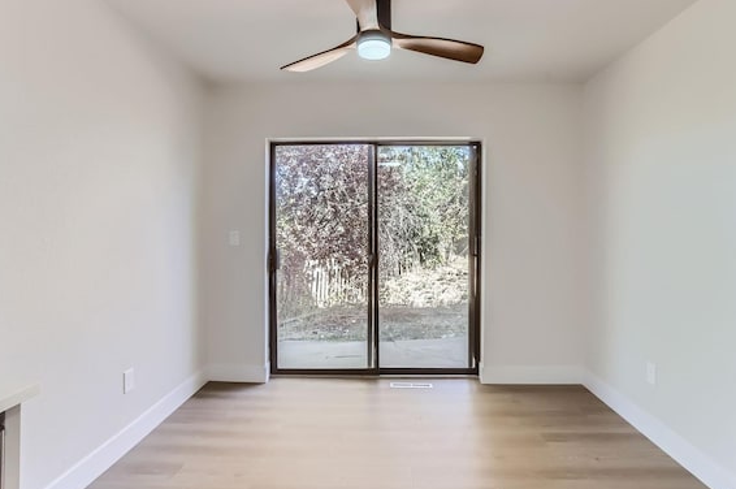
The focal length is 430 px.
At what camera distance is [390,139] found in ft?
11.2

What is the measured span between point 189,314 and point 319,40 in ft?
6.70

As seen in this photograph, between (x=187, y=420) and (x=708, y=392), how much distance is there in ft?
9.33

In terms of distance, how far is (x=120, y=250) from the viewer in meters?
2.29

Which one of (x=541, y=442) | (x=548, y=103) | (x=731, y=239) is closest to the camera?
(x=731, y=239)

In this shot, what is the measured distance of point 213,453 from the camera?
7.68ft

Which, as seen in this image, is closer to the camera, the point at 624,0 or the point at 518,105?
the point at 624,0

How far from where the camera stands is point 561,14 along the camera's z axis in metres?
2.20

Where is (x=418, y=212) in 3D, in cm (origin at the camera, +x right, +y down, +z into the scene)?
(41, -26, 348)

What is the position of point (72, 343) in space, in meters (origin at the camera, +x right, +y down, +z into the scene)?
(-1.30, 0.44, 1.96)

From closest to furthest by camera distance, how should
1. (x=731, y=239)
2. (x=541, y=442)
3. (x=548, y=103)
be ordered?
(x=731, y=239) < (x=541, y=442) < (x=548, y=103)

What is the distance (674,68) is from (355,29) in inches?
68.2

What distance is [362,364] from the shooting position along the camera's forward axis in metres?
3.54

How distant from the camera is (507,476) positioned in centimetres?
209

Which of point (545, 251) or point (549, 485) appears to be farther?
point (545, 251)

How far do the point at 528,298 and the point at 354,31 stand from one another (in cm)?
229

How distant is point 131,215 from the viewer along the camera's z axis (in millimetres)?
2396

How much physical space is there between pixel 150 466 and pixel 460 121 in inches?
116

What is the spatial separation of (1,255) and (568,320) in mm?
3411

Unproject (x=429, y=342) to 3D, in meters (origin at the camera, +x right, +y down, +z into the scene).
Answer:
(0.51, 0.80, 3.55)

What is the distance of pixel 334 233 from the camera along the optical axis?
11.4 ft

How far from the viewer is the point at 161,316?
2.74 meters

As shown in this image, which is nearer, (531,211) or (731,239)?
(731,239)
